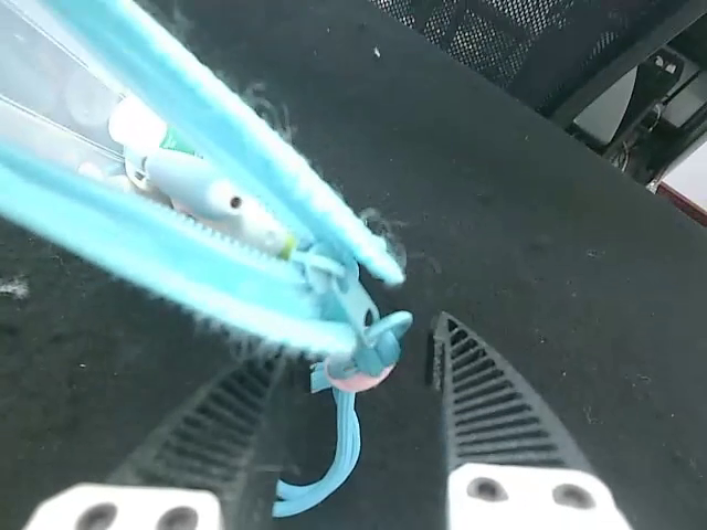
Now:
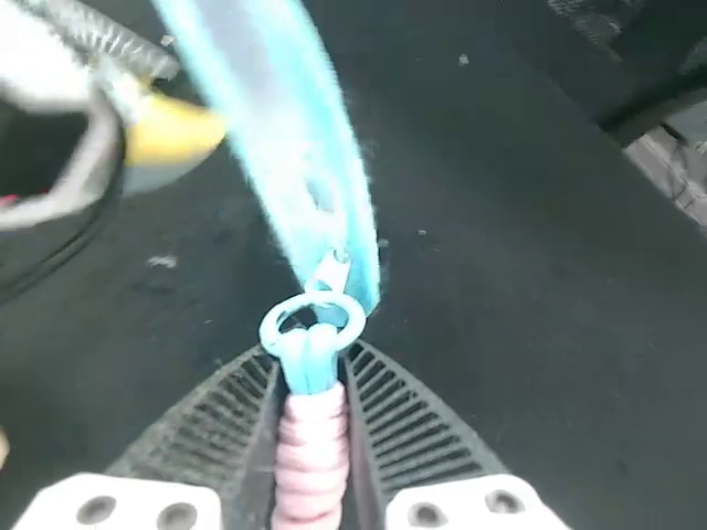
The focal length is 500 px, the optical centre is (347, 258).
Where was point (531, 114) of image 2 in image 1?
[471, 111]
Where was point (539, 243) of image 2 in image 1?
[511, 240]
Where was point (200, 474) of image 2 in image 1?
on the gripper
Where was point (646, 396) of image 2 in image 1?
[678, 407]
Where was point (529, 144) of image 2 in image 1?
[476, 139]
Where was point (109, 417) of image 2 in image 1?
out of view
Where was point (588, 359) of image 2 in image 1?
[601, 369]
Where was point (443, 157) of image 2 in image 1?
[384, 154]
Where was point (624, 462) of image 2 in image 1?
[678, 494]
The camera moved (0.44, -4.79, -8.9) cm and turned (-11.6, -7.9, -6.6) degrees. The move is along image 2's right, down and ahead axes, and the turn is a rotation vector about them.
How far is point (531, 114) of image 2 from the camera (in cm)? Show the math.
Match in image 1: (471, 111)
Lens distortion: small
Corrected for the turn = (471, 111) rotated by (11.6, 7.9, 6.6) degrees = (587, 4)
Shift in y = 4 - 114 = -110 px
Pixels from centre = 4 - 258 = -254 px
Depth = (focal length × move down - pixels from centre × move ahead) / shift = (500 × (-4.79) - (-254) × (-8.9)) / (-110) = (-2395 - 2260.6) / (-110) = -4655.6 / (-110) = 42.3 cm
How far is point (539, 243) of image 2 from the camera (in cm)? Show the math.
Match in image 1: (511, 240)
Lens distortion: small
Corrected for the turn = (511, 240) rotated by (11.6, 7.9, 6.6) degrees = (604, 158)
Shift in y = 158 - 243 = -85 px
Pixels from centre = 158 - 258 = -100 px
Depth = (focal length × move down - pixels from centre × move ahead) / shift = (500 × (-4.79) - (-100) × (-8.9)) / (-85) = (-2395 - 890) / (-85) = -3285 / (-85) = 38.6 cm
